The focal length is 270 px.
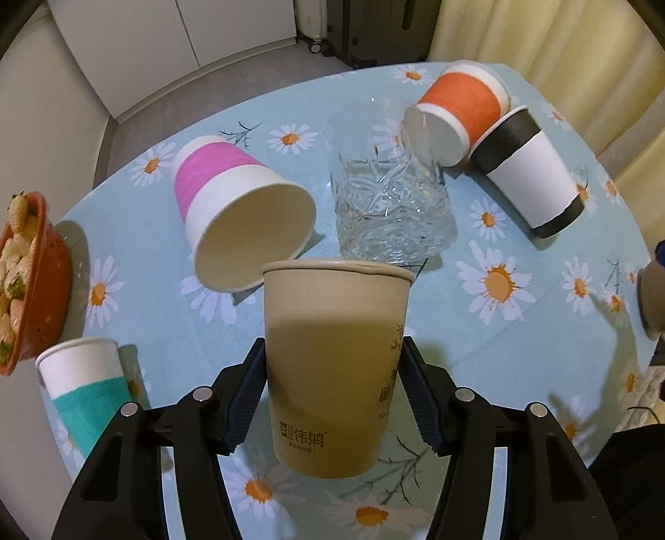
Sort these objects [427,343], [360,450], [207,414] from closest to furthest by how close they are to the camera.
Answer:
[207,414] < [360,450] < [427,343]

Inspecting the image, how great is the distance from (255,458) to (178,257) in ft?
0.497

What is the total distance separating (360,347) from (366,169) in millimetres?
86

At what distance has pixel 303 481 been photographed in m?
0.128

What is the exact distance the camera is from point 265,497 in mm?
123

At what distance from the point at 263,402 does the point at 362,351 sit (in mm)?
93

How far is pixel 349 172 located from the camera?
5.15 inches

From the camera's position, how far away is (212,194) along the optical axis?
4.37 inches

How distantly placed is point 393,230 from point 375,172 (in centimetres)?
3.1

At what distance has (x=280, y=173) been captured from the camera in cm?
19.8

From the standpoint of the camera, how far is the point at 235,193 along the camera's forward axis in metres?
0.107

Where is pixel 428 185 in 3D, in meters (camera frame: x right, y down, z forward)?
(0.049, -0.043, 0.125)

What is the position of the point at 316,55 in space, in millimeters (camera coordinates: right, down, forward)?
(-76, -1000, 945)

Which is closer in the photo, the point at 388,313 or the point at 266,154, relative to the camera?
the point at 388,313

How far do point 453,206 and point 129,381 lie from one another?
0.285 metres

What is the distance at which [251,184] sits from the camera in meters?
0.109

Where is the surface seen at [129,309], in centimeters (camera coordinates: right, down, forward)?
(-16.0, 3.0, 16.4)

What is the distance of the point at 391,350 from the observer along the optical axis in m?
0.098

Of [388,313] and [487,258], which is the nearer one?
[388,313]

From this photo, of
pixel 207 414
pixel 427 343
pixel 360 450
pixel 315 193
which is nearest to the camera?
pixel 207 414

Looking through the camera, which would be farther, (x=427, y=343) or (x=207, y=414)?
(x=427, y=343)

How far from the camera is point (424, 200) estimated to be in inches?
5.00

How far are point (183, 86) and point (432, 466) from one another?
5.002 ft
